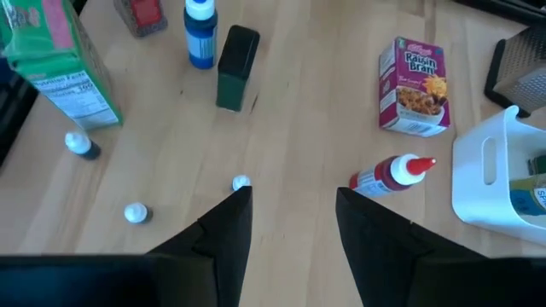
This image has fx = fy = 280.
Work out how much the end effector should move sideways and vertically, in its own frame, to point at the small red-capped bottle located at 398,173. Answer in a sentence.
The alignment correction needed for the small red-capped bottle located at 398,173 in the gripper's own frame is 0.106 m to the right and 0.052 m down.
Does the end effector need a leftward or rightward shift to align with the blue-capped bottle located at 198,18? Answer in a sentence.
Horizontally, the blue-capped bottle located at 198,18 is offset from the gripper to the left.
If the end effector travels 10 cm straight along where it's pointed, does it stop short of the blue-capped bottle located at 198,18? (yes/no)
yes
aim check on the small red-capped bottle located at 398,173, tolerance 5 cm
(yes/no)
no
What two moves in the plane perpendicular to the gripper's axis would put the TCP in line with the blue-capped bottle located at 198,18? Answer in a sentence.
In the gripper's own frame, pointing the fingers straight at the blue-capped bottle located at 198,18 calls for a shift of 0.083 m to the left and 0.083 m up.
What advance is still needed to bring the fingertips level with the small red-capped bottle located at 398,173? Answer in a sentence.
Ignoring sideways offset, the small red-capped bottle located at 398,173 is ahead of the fingertips along the approach axis by 0.136 m.
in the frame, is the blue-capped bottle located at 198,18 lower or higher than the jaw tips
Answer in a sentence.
In the frame, the blue-capped bottle located at 198,18 appears higher than the jaw tips.
